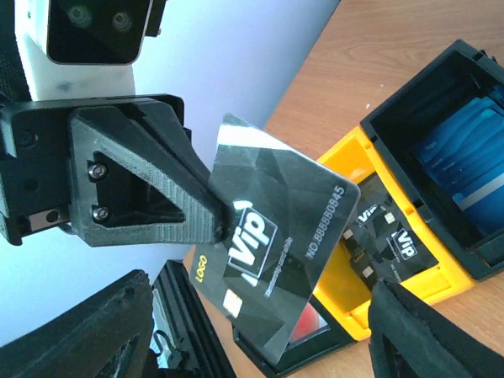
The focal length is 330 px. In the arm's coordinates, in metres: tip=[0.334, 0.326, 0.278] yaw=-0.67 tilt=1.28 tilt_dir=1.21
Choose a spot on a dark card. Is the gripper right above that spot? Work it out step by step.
Dark card: at (292, 205)
Spot straight below the gripper: (309, 301)
Offset right in the image ~ 0.011 m (measured in the arm's xy plane; from this camera angle, the point appears left of the landing spot)
Offset up in the image ~ 0.024 m
Image right, in the arm's axes = (cos(yaw), sin(yaw)) = (cos(-0.67), sin(-0.67)) = (0.784, -0.621)
Image up, in the arm's axes = (-sin(yaw), cos(yaw)) = (0.621, 0.784)
Move = offset right * image right + offset up * image up = 0.011 * (0.784, -0.621) + 0.024 * (0.621, 0.784) = (0.024, 0.012) m
Goal = tip + move = (0.334, 0.326) + (0.024, 0.012) = (0.358, 0.338) m
Distance to move = sqrt(0.024**2 + 0.012**2) = 0.027 m
Lined up (within 0.02 m)? 0.027 >= 0.02, so no
